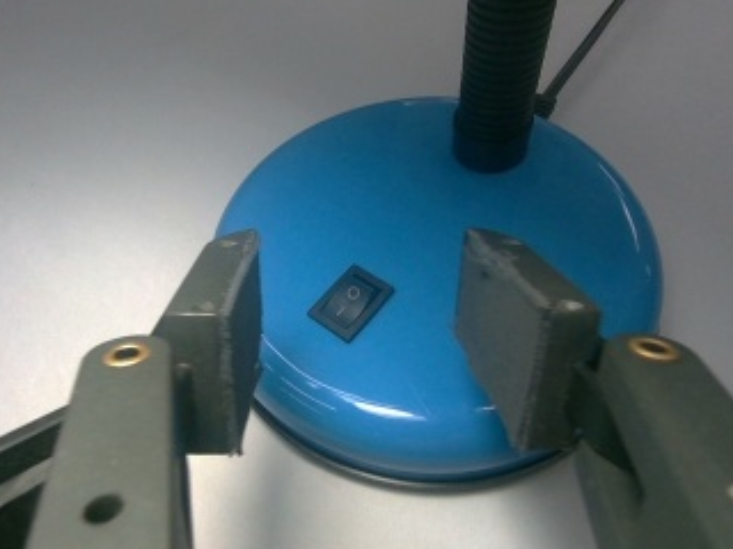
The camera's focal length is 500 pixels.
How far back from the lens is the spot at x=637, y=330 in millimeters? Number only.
136

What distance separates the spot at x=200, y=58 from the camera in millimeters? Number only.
259

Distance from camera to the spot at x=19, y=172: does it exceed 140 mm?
Yes.

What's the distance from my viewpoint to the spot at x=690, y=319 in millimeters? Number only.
158

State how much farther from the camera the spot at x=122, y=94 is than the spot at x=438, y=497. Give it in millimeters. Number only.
113

